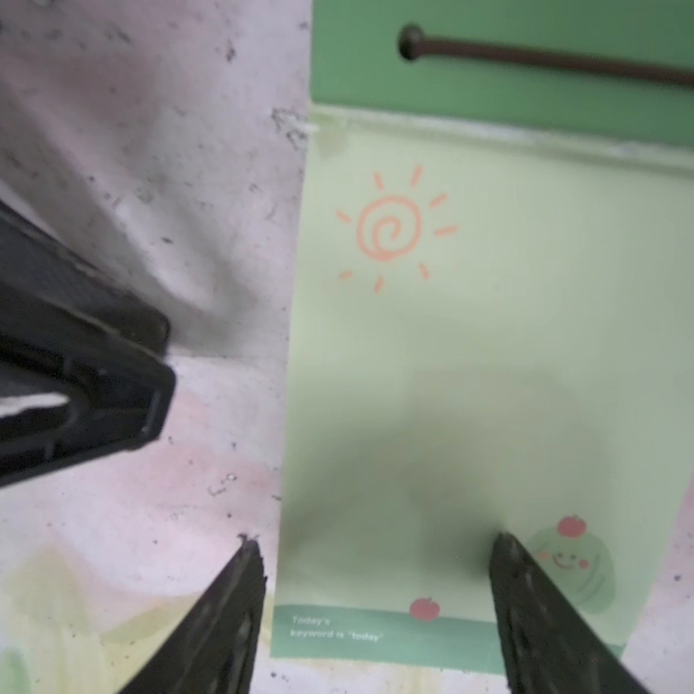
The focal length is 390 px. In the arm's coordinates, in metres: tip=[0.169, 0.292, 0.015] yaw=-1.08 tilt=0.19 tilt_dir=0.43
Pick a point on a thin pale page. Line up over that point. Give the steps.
Thin pale page: pixel (534, 280)
Going straight down, the gripper lands at: (374, 563)
Gap right in the picture ~ 0.030 m
Gap up in the picture ~ 0.065 m
Picture right, in the arm's axes = (cos(yaw), sin(yaw)) = (cos(-1.08), sin(-1.08)) = (0.471, -0.882)
Picture up, in the arm's axes = (-sin(yaw), cos(yaw)) = (0.882, 0.471)
Move = gap right * picture right + gap up * picture up = 0.030 * (0.471, -0.882) + 0.065 * (0.882, 0.471) = (0.071, 0.004) m
Target = tip + move = (0.169, 0.292) + (0.071, 0.004) = (0.240, 0.296) m
Length of the move = sqrt(0.071**2 + 0.004**2) = 0.071 m
Lined up to begin with (within 0.02 m)? 0.071 >= 0.02, so no
